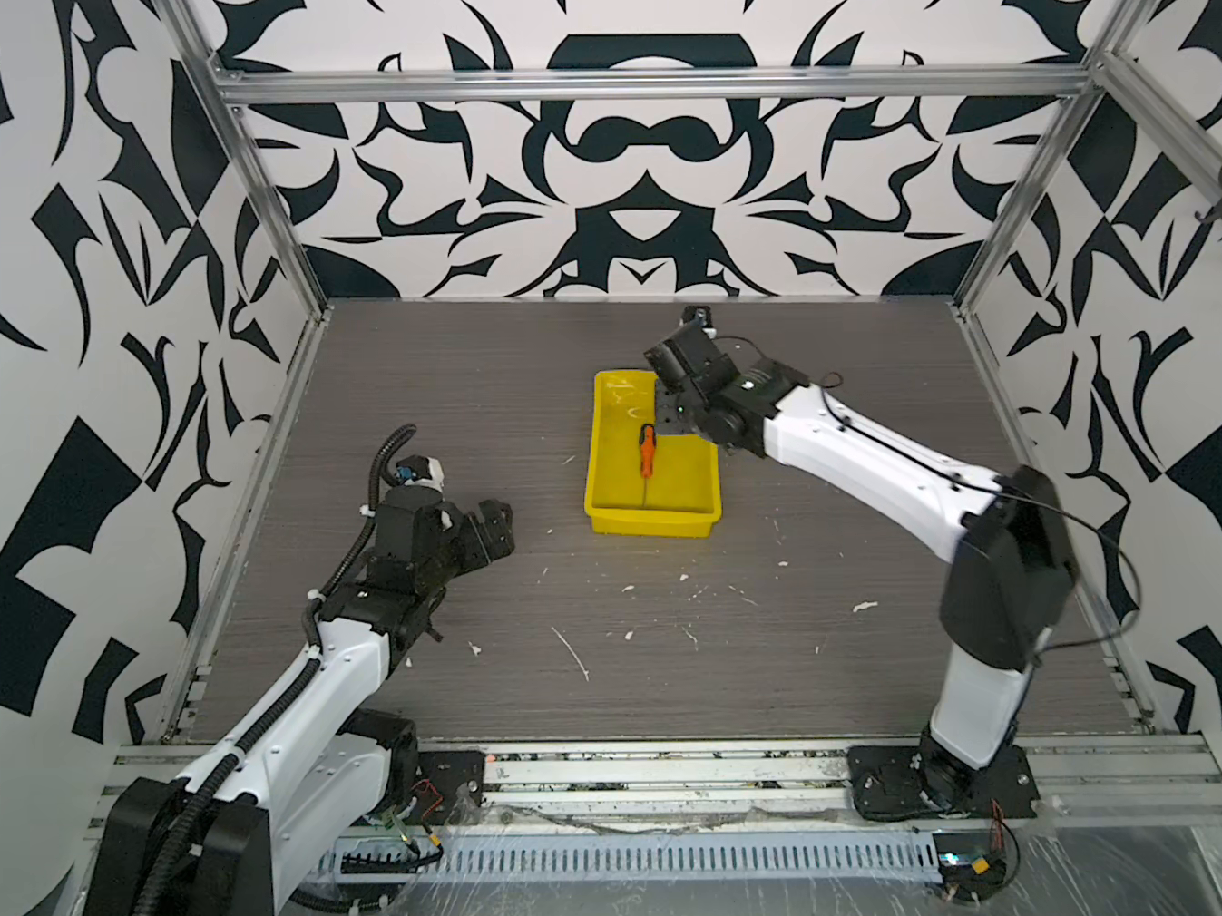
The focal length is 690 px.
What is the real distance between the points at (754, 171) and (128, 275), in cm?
86.3
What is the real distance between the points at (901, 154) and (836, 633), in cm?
71.5
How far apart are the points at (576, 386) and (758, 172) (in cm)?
44.9
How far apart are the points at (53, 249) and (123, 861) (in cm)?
57.5
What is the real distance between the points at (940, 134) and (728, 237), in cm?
35.3
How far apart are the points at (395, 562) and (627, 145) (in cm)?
70.1
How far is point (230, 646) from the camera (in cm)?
87.2
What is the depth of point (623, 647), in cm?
85.7
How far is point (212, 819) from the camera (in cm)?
41.0
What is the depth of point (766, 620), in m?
0.878
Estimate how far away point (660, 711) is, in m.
0.812
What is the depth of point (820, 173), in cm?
109.6
